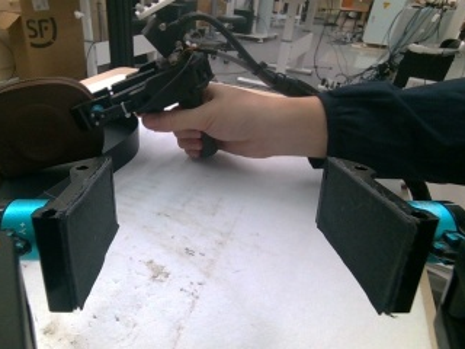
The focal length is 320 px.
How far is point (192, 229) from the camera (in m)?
0.268
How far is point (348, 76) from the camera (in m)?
2.895
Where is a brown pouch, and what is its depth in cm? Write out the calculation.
Position in the image: (31, 135)
Opposite edges: (26, 80), (47, 166)
Apparent size = sqrt((47 - 26)**2 + (166 - 80)**2) = 89 px
Physical size ~ 8.4 cm
Distance = focal length * physical size / apparent size = 320 * 8.4 / 89 = 30.2 cm
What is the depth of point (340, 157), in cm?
30.6
